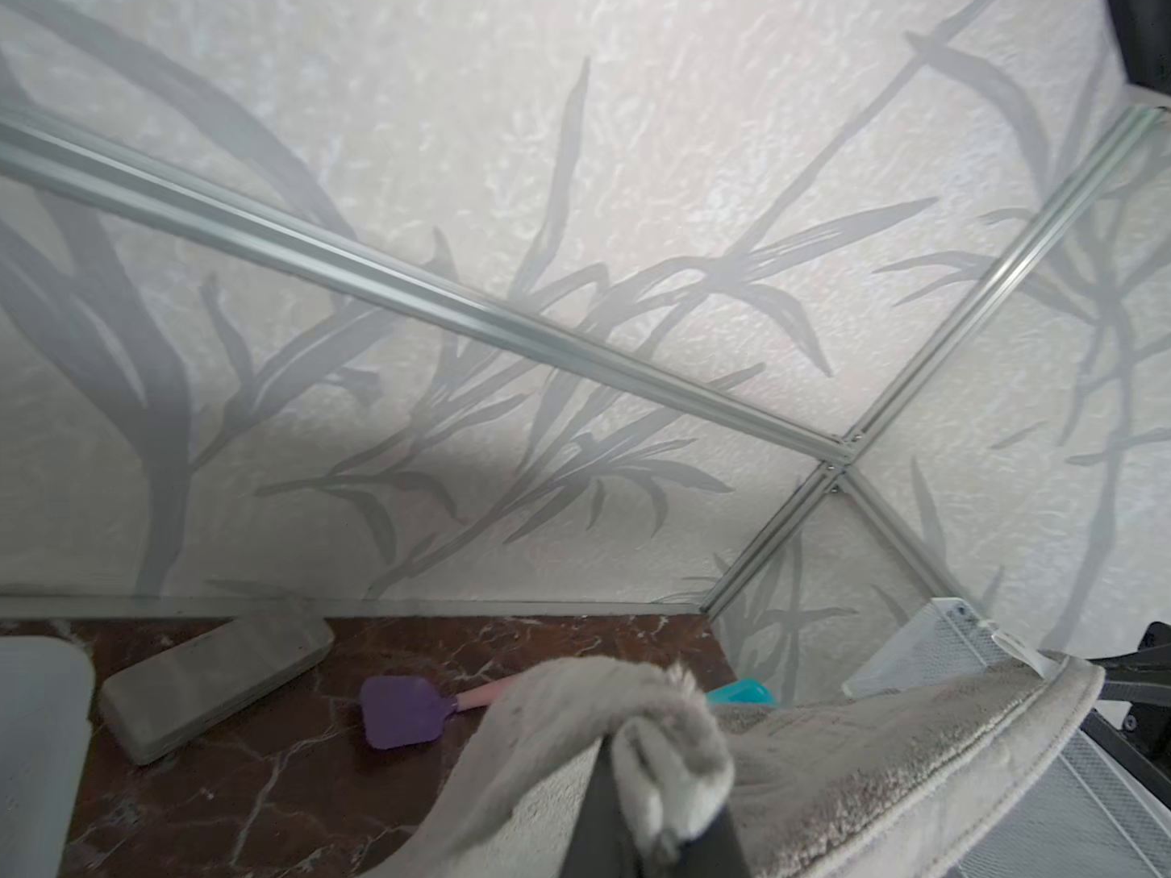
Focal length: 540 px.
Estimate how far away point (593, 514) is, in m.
0.762
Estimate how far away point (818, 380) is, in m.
0.783
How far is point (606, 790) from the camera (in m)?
0.074
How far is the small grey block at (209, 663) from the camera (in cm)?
46.8
